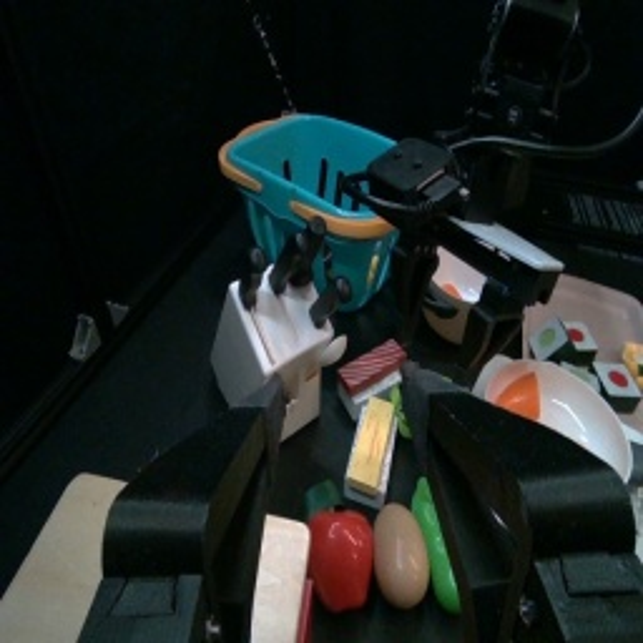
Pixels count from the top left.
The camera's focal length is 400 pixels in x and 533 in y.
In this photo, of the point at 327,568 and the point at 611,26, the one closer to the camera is the point at 327,568.
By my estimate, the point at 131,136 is 46.2 cm from the camera.
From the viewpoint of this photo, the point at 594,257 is 63.6 cm away.
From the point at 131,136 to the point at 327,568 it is 41.7 cm.
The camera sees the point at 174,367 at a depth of 45.4 cm.
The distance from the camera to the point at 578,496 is 7.2 cm.
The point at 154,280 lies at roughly 52.3 cm from the camera.
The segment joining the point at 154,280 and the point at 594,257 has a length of 67.7 cm.
